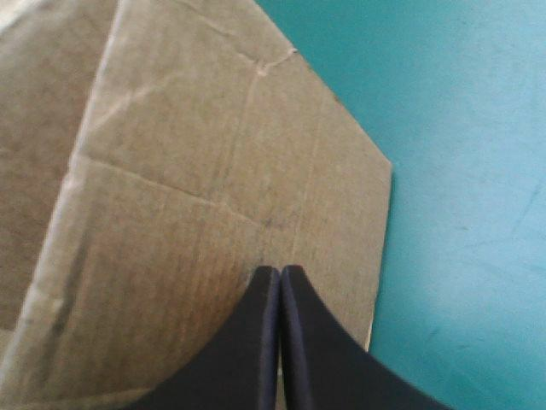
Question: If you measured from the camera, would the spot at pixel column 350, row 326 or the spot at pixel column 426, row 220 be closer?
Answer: spot at pixel column 350, row 326

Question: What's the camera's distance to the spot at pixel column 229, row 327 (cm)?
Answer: 9

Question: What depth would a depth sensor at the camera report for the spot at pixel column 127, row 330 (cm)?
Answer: 9

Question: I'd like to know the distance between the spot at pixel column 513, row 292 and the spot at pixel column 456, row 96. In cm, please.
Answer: 11

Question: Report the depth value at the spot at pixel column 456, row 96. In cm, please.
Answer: 24

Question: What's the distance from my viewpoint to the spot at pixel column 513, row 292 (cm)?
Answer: 20

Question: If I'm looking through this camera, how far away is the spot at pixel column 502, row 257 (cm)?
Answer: 21

